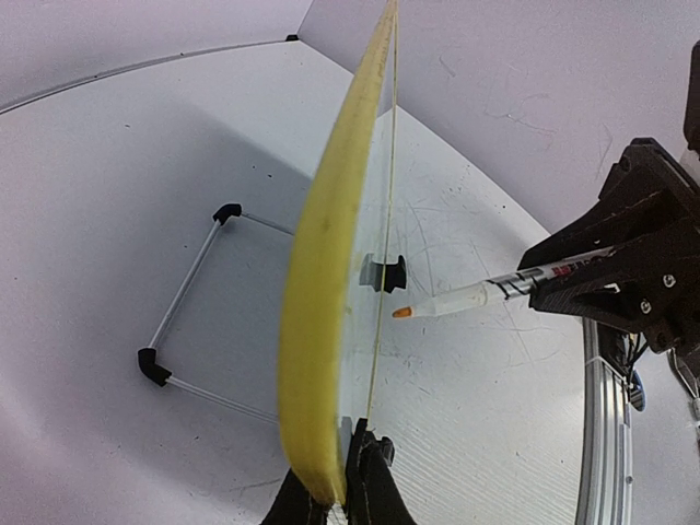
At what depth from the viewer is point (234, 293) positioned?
0.882 ft

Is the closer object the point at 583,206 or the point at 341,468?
the point at 341,468

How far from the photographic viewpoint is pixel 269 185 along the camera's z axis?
1.184 feet

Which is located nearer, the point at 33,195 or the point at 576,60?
the point at 33,195

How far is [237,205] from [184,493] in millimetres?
232

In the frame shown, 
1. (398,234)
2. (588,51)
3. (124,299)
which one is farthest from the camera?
(588,51)

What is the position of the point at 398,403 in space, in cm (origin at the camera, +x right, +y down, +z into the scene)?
(4.5, 11.5, 27.3)

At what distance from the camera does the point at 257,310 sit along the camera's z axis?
0.270 meters

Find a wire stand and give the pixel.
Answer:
[184, 287]

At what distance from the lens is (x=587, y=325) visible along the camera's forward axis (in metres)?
0.494

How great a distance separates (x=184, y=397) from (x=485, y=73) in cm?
67.0

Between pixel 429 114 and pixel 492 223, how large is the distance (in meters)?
0.274

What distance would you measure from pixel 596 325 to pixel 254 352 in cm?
52.6

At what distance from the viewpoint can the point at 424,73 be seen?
0.642 metres

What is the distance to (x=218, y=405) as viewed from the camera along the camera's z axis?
21.3cm

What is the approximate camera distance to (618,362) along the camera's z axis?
446 millimetres

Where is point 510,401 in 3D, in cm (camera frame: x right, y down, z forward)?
(16.8, 14.5, 32.5)

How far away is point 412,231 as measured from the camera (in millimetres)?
422
